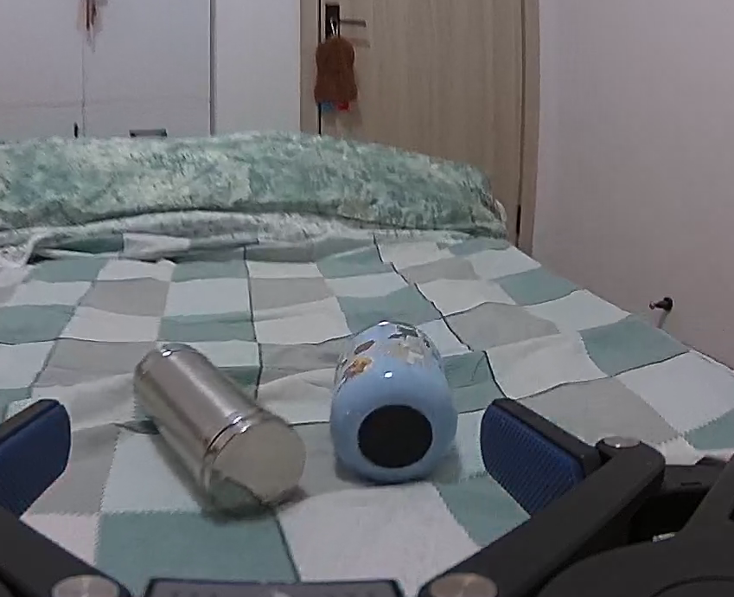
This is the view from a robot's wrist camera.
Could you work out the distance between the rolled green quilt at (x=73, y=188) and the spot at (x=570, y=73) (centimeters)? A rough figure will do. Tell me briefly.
Around 186 centimeters.
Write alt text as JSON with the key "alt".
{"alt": "A silver cylinder and a light blue printed container lying on a checked bed between two gripper jaws"}
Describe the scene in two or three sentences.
A silver metal cylinder and a light blue printed cup or bottle lie on their sides on a bed with a green, grey and white checked sheet. Rolled green bedding lies across the far end, with white cabinets and a pale wooden door behind it. Black gripper jaws with blue pads reach in from both sides.
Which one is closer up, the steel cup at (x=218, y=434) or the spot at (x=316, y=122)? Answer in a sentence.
The nearer one is the steel cup at (x=218, y=434).
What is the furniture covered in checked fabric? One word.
Bed
